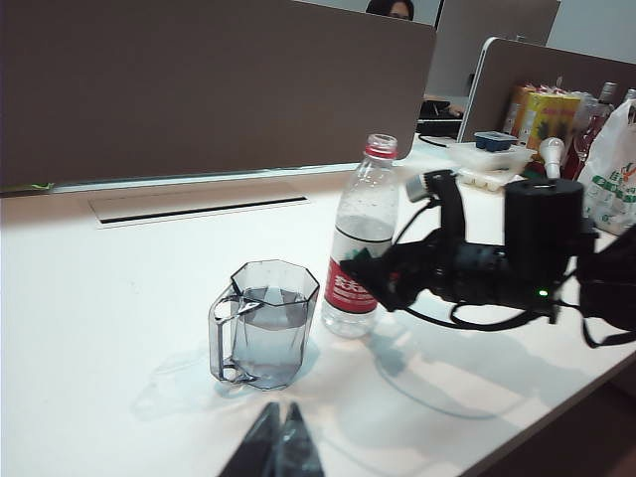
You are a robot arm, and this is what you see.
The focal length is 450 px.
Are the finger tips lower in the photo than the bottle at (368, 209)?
yes
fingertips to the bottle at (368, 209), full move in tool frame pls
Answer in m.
right: 0.048, down: 0.115 and forward: 0.351
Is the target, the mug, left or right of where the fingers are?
left
